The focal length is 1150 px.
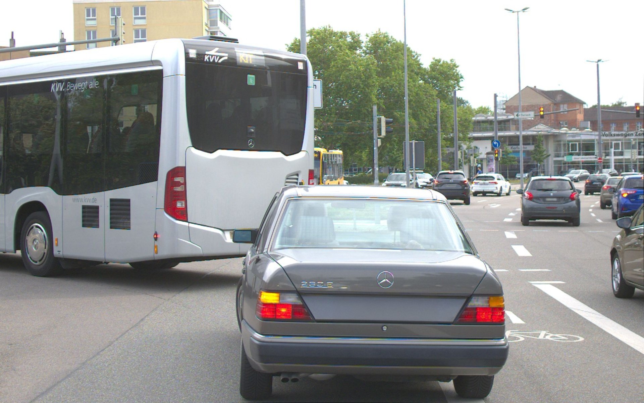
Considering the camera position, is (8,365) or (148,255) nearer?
(8,365)

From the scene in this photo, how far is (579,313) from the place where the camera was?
12760mm

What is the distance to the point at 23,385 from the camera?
8.27 metres

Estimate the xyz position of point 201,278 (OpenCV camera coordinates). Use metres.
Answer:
(-1.69, 1.16, 16.47)

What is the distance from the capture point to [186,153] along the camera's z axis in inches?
557

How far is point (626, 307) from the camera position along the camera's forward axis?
43.8ft

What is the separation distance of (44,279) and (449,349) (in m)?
10.6

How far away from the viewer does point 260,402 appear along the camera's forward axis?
290 inches

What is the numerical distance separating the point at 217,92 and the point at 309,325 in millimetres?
8185

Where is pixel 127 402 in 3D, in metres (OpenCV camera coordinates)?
(-1.30, 1.37, 7.73)

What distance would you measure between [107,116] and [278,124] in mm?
5234

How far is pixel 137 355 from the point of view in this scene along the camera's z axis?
31.9 ft

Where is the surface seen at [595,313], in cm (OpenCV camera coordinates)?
(305, 127, 1269)

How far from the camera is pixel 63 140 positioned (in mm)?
16799

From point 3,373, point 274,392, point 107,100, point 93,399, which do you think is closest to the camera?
point 274,392

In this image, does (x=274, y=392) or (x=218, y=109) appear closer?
(x=274, y=392)

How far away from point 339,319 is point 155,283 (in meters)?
9.49

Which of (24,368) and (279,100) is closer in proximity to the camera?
(24,368)

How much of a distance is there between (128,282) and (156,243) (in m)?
1.46

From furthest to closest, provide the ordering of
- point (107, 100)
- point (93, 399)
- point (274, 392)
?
point (107, 100) > point (93, 399) > point (274, 392)

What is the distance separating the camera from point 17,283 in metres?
15.6

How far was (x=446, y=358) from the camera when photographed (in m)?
6.53

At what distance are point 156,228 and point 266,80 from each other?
2388mm
